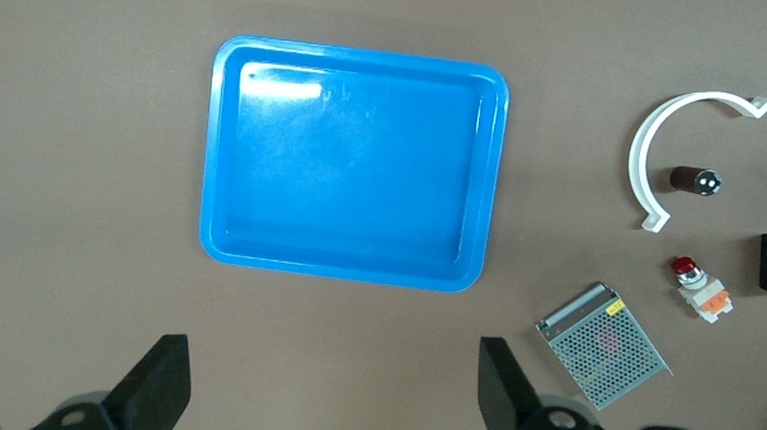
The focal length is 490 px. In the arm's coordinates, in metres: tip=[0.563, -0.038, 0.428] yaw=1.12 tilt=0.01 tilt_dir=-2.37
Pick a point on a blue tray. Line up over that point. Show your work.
Blue tray: pixel (353, 159)
Where the gripper would land: (358, 198)
Error right in the picture ~ -0.006 m
Error up in the picture ~ 0.048 m
Picture right, in the arm's axes = (cos(yaw), sin(yaw)) = (cos(1.12), sin(1.12)) = (0.436, 0.900)
Picture up, in the arm's axes = (-sin(yaw), cos(yaw)) = (-0.900, 0.436)
Move = error right * picture right + error up * picture up = -0.006 * (0.436, 0.900) + 0.048 * (-0.900, 0.436) = (-0.046, 0.016) m
Target = tip + move = (0.563, -0.038) + (-0.046, 0.016) = (0.517, -0.022) m
Length of the move = sqrt((-0.046)**2 + 0.016**2) = 0.049 m
Lined up before the move (within 0.02 m)? 0.049 >= 0.02, so no
